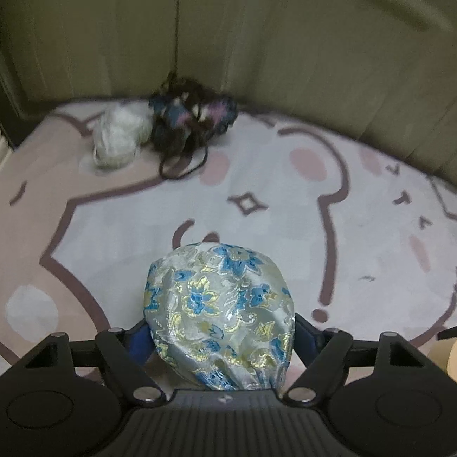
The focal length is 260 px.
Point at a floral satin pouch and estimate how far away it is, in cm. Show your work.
Position in the image: (220, 315)
Edge pixels: (145, 316), (294, 316)
Size in the image = 294 − 145 = 149 px
Real size ≈ 7.5 cm
Depth = focal length × real size / size in the image = 260 × 7.5 / 149 = 13.1 cm
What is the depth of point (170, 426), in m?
0.050
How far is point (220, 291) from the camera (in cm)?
13.2
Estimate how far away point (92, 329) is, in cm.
17.9
